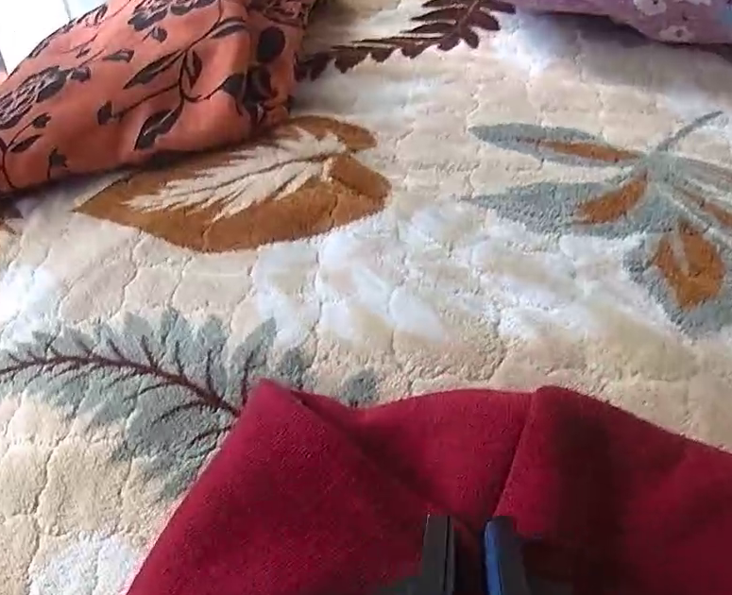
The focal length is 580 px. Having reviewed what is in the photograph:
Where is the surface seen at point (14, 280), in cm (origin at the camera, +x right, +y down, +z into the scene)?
(-17.9, -1.5, 25.8)

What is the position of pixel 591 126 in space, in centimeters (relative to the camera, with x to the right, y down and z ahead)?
(10.7, -8.8, 26.3)

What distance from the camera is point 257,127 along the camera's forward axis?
0.286 m

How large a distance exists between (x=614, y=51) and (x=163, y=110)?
0.818 feet

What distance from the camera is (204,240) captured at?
0.800 ft

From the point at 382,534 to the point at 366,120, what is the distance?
0.230 metres

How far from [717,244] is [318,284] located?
0.157 meters

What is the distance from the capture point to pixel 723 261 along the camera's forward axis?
19.6cm

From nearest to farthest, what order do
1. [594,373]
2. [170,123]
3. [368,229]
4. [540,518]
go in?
1. [540,518]
2. [594,373]
3. [368,229]
4. [170,123]

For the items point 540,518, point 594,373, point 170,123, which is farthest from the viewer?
point 170,123

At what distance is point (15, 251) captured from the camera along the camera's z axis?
0.278 meters

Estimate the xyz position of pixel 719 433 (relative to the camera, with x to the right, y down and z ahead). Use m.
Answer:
(0.102, 0.037, 0.144)

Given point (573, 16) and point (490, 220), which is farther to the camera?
point (573, 16)

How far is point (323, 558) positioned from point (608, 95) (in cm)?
26.7

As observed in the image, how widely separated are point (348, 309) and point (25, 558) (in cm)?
13.6

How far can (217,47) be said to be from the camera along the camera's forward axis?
0.970 ft

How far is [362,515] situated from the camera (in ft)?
0.392

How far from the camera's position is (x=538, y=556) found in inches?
4.36

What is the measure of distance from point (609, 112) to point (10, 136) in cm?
32.8

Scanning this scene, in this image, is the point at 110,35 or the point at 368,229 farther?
the point at 110,35

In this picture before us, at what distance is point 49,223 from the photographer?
0.288 metres

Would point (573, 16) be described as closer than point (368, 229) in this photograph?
No

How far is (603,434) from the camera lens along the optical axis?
0.126 metres
